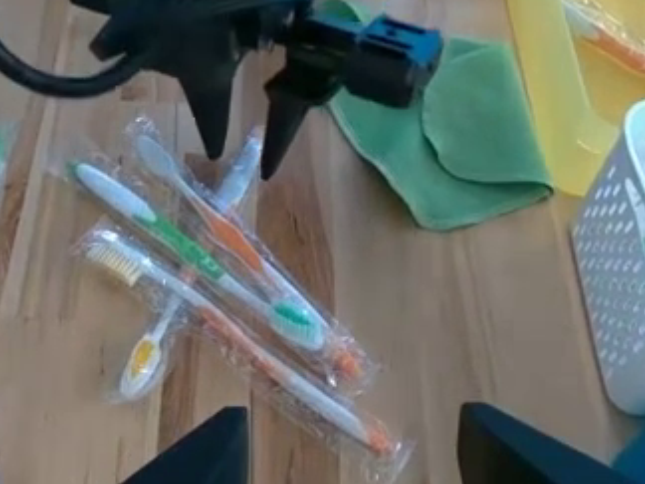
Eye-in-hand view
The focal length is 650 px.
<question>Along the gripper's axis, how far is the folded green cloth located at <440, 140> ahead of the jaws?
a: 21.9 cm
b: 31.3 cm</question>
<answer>b</answer>
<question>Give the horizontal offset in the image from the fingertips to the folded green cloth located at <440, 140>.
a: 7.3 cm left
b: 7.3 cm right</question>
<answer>b</answer>
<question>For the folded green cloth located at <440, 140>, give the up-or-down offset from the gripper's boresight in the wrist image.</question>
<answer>1.7 cm up.</answer>
